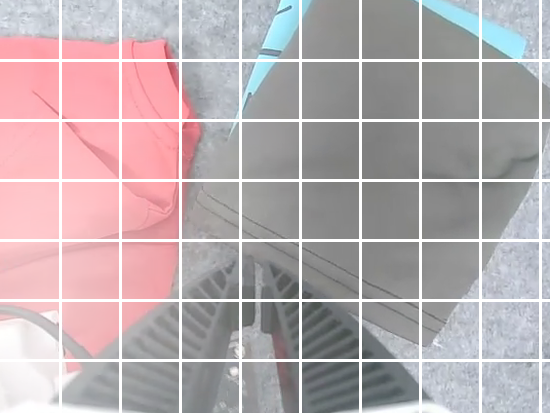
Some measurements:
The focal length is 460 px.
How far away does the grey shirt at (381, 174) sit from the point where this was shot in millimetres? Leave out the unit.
254
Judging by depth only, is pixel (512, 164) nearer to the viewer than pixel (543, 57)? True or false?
true
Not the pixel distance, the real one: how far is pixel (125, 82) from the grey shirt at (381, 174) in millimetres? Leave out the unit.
149
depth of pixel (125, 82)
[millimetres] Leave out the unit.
256
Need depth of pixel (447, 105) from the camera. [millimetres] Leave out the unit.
257
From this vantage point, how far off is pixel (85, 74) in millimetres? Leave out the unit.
257
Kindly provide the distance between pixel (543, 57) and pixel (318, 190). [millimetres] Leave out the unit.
226
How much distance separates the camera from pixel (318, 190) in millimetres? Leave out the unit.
251
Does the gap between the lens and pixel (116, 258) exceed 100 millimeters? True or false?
true
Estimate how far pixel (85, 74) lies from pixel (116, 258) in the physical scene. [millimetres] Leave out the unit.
105
